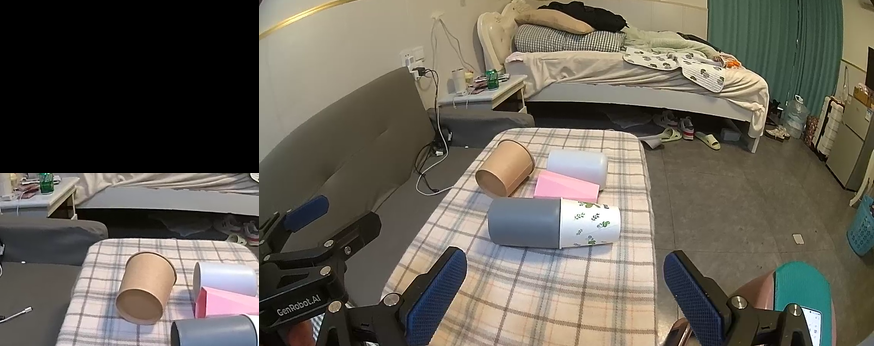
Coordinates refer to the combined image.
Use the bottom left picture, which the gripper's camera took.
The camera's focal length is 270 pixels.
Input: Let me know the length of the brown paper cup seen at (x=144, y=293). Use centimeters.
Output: 11.5
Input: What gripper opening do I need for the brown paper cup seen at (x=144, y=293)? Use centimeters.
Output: 7.4
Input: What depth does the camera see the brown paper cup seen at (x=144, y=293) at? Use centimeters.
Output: 37.5
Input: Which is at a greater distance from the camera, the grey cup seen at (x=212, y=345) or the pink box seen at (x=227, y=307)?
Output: pink box
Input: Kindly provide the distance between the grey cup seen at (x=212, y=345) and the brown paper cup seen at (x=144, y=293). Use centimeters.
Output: 12.4
